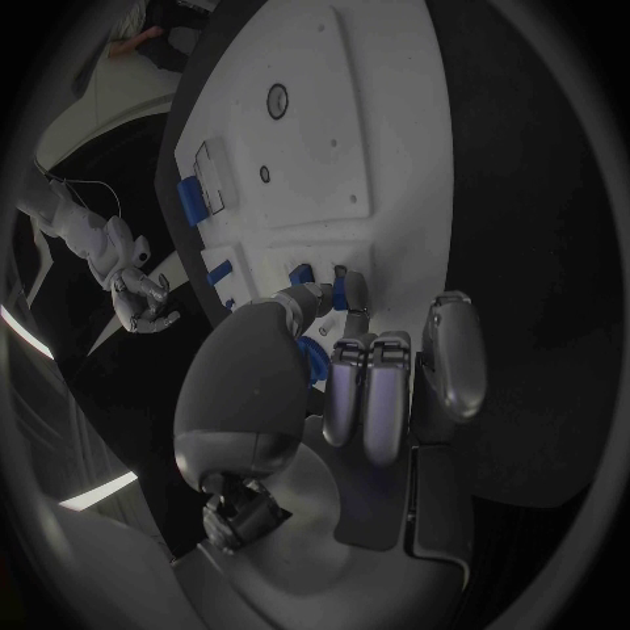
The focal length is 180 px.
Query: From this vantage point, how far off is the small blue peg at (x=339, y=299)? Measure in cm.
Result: around 13.3cm
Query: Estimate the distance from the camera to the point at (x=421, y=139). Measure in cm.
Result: around 6.8cm
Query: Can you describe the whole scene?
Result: A fisheye view from a robot's wrist shows a grey, jointed robotic hand over a white board with several blue pieces and dark circular marks. Another robotic hand and arm are visible on the left against a dark floor. Part of a person can be seen near the top left corner.
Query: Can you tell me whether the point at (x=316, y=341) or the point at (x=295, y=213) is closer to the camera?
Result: the point at (x=295, y=213)
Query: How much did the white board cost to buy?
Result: The photo doesn't show what the white board cost, so I can't tell.
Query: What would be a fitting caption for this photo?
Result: A metallic robot hand reaches over a white board fitted with blue parts.
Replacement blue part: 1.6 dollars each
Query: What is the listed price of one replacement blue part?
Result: 1.6 dollars
